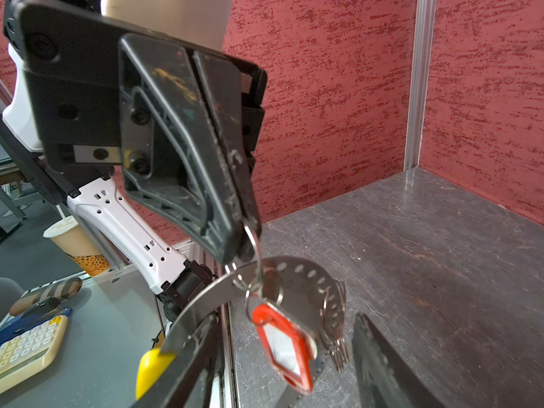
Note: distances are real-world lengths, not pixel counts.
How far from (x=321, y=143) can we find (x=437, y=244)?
1.319 feet

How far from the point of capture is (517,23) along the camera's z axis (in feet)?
1.431

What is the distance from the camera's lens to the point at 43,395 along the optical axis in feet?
1.495

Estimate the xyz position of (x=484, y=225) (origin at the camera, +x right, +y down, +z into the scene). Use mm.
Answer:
(504, 47, 522)

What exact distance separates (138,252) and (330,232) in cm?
45.0

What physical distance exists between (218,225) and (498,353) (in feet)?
1.610

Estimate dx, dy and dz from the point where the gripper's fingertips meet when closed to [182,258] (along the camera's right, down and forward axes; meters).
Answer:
(-0.162, 0.042, 0.321)

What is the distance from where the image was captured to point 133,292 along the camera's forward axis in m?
0.615

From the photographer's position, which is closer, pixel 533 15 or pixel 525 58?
pixel 533 15

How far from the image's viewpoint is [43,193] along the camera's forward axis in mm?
340

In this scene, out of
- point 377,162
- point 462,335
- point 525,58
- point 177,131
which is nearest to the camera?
point 177,131

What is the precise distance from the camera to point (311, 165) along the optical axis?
73.9 centimetres

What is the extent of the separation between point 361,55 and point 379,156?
31.4 centimetres

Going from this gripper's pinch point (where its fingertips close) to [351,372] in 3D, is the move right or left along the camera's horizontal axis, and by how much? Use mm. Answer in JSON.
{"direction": "right", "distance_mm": 123}

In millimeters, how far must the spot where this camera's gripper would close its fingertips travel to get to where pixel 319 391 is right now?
347

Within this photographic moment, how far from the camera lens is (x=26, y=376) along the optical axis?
477 mm

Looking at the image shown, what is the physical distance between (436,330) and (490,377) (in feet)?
0.251

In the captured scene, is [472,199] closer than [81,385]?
No

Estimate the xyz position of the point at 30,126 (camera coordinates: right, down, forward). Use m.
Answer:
(-0.293, -0.089, 0.290)

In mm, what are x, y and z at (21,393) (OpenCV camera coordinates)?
(-479, 339, 470)

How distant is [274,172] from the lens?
71.8 cm

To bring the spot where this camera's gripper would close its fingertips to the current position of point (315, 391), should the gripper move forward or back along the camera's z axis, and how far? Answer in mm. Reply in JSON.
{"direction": "forward", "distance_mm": 261}

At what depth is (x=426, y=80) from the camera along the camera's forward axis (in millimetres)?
671

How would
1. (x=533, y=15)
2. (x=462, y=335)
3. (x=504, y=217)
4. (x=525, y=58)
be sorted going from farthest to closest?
1. (x=504, y=217)
2. (x=525, y=58)
3. (x=533, y=15)
4. (x=462, y=335)

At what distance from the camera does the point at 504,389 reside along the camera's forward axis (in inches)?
11.96

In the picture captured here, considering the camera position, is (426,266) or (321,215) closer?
(426,266)

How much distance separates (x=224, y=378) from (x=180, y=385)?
41.5 cm
